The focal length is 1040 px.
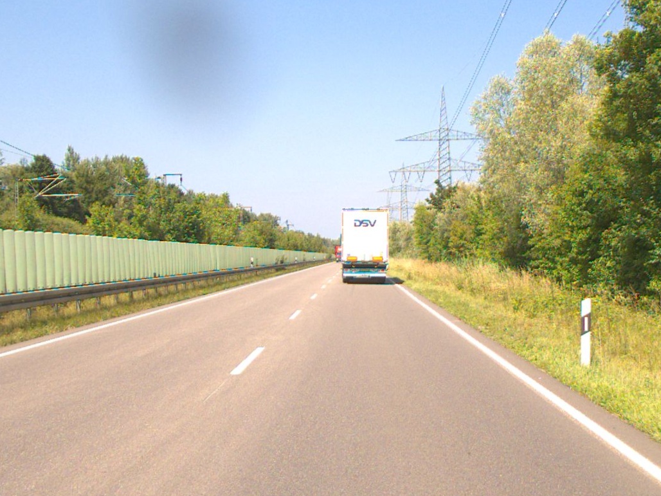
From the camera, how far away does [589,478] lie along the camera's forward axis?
7282 mm

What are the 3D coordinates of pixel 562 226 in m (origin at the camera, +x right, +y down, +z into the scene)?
(8.51, -0.75, 37.63)

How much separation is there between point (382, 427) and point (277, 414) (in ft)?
4.30

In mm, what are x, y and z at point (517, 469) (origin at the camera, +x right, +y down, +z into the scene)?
(1405, 1580, 7725)

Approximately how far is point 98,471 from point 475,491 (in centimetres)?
269

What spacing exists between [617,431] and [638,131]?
17924 mm

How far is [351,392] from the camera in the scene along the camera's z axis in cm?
1182

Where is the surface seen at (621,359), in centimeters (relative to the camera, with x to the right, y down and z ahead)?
(446, 163, 1575)

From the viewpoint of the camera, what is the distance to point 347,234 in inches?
2189

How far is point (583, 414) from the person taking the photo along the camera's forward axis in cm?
1021

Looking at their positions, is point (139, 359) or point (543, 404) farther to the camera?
point (139, 359)

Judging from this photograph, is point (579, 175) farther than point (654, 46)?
Yes

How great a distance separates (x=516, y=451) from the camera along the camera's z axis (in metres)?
8.26

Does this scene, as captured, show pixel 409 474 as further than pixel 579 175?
No

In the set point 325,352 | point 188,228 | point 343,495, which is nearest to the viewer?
point 343,495

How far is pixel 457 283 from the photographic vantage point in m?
46.8

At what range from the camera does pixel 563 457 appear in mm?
8080

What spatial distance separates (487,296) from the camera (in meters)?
35.3

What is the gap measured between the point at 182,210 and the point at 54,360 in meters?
38.6

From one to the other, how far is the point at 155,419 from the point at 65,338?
10370mm

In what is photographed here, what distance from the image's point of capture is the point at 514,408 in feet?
35.0

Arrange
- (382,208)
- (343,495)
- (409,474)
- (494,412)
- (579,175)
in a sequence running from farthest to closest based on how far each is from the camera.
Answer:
(382,208)
(579,175)
(494,412)
(409,474)
(343,495)

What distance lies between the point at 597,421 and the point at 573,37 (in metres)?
36.4
